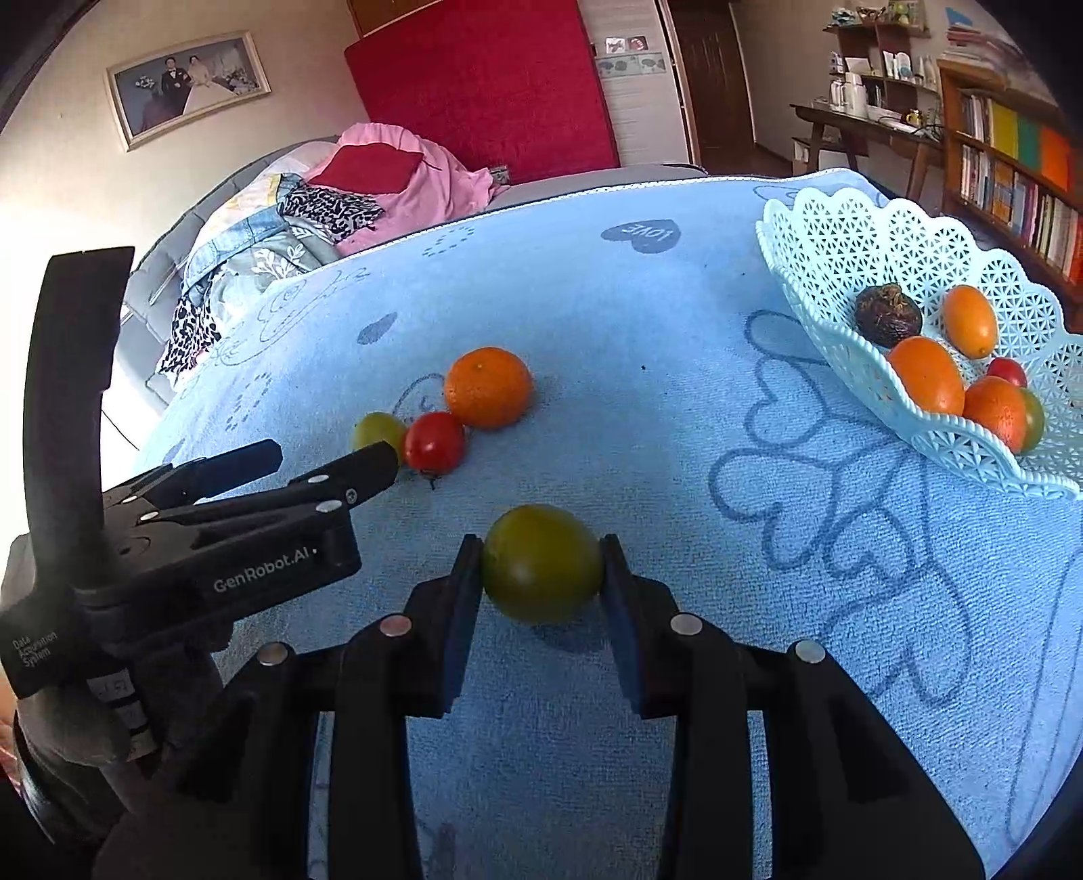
(1) Which way does the yellow-green tomato at pixel [378, 429] slide in the picture if it's pulled toward the dark green tomato at pixel [543, 562], left or right?
Solution: right
(2) If image x increased to the left instead, would the x of the yellow-green tomato at pixel [378, 429] minus the x of the dark green tomato at pixel [543, 562] be positive or negative?
Solution: positive
